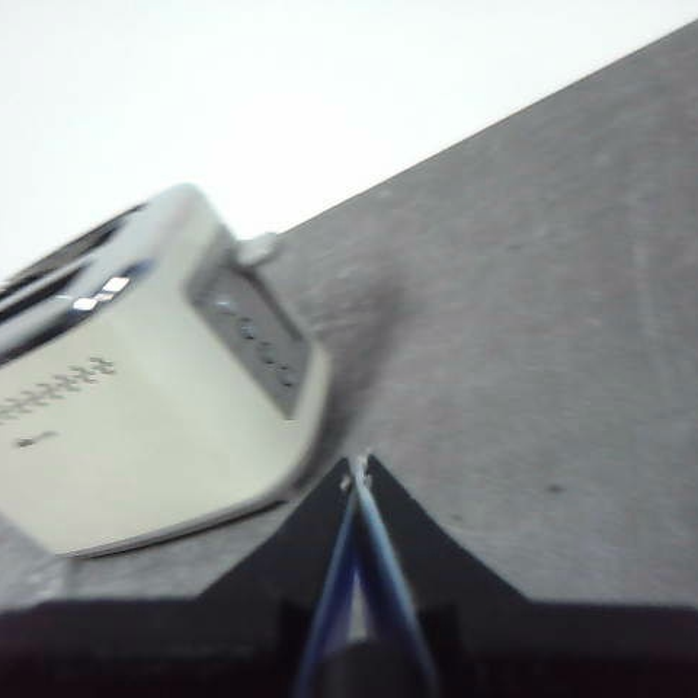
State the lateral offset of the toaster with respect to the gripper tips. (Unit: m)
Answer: left 0.126 metres
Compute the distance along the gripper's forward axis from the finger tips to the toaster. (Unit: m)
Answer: around 0.222 metres
